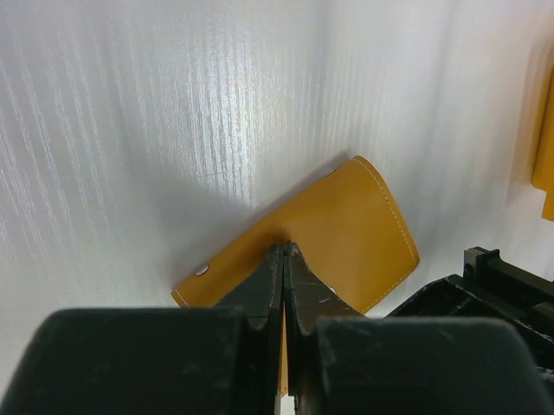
Tell me the distance from the camera to the surface at column 122, row 175.
approximately 11.5cm
Tell me the distance from the camera to the surface at column 182, row 220.
approximately 13.3cm
The surface at column 517, row 194 vs the surface at column 175, row 299: how much deeper into the scene is the first?
approximately 13.6cm
How far into the scene is the surface at column 155, row 259, counting from the camera?
approximately 13.3cm
